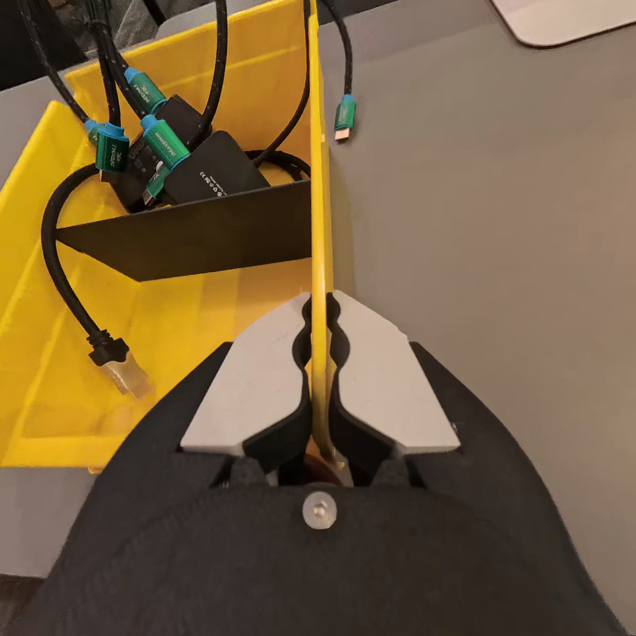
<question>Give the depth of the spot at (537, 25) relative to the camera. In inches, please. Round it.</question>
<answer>10 in</answer>
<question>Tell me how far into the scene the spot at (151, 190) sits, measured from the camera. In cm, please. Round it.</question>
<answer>20 cm</answer>
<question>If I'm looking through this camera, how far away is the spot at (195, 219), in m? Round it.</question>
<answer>0.19 m</answer>
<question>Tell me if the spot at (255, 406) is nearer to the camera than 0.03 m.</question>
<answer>nope</answer>
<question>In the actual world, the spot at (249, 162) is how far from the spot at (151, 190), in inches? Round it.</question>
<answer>3 in</answer>
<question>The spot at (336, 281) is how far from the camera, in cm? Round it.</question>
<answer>22 cm</answer>
